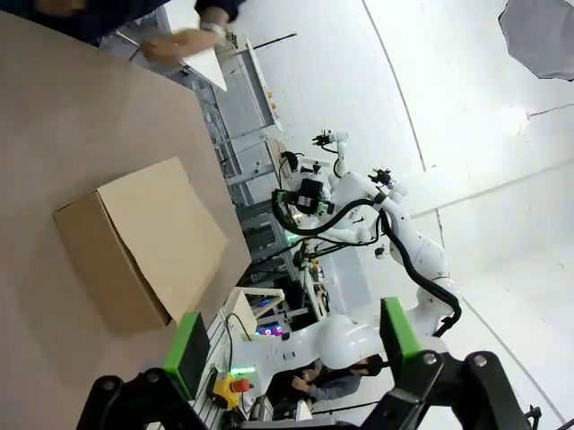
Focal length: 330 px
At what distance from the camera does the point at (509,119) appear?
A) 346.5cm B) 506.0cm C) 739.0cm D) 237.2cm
A
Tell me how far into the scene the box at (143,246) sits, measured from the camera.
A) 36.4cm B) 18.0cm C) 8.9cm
A
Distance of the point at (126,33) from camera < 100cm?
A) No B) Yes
A
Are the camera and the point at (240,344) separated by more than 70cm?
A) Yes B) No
A
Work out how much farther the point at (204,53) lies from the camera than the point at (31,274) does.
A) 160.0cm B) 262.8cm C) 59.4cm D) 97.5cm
D
